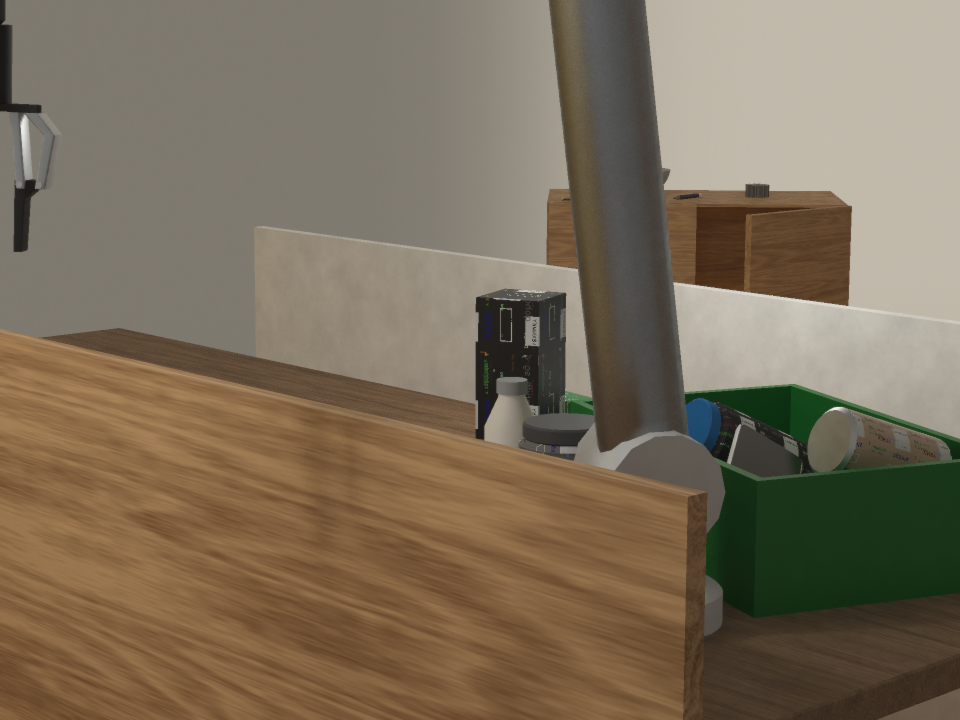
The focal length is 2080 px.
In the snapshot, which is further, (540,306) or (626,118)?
(540,306)

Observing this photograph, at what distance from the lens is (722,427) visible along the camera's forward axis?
2.037 metres

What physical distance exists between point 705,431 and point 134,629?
1.897 feet

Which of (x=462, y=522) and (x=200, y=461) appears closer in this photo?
(x=462, y=522)

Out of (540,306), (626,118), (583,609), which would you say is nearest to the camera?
(583,609)

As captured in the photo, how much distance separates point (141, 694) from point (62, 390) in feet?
0.981

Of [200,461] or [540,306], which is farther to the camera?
[540,306]

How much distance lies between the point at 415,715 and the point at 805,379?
1.133 meters

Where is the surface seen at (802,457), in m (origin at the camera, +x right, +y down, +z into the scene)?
(0.321, 0.097, 2.077)

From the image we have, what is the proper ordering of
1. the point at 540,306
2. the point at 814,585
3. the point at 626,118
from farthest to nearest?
the point at 540,306
the point at 814,585
the point at 626,118

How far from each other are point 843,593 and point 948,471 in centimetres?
14.4

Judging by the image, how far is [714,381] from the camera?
2770mm

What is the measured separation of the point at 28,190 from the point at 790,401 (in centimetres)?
93.0

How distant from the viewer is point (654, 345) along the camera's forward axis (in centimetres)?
168.2

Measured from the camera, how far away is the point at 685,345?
280.0 centimetres

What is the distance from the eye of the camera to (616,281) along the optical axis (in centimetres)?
167.0

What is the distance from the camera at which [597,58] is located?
1.634 meters

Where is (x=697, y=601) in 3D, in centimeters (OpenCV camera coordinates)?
(15.0, 16.6, 143.3)

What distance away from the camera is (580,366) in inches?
116.24

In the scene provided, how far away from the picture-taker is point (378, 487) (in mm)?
1657

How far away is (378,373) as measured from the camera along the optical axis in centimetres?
328.8

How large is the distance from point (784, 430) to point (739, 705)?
2.210 feet

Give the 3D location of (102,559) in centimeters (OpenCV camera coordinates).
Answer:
(-35.8, 18.9, 197.7)
